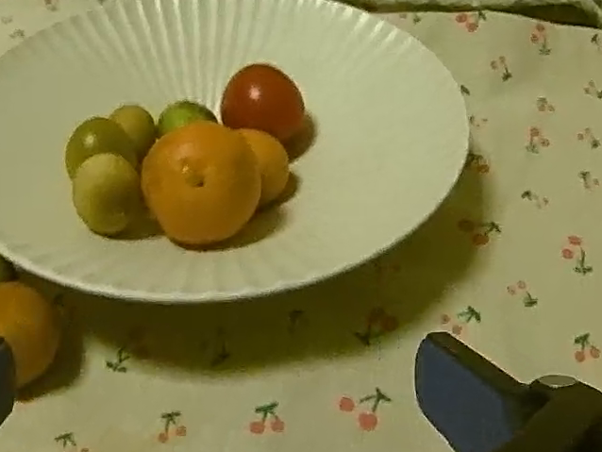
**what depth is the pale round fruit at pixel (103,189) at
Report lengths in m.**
Around 0.240 m

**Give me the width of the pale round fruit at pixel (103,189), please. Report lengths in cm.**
Around 2.5 cm

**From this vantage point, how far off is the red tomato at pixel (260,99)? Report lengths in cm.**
Around 29.1 cm

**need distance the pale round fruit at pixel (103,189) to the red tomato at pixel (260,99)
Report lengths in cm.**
Around 8.4 cm

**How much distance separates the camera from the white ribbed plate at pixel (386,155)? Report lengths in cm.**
Around 27.6 cm

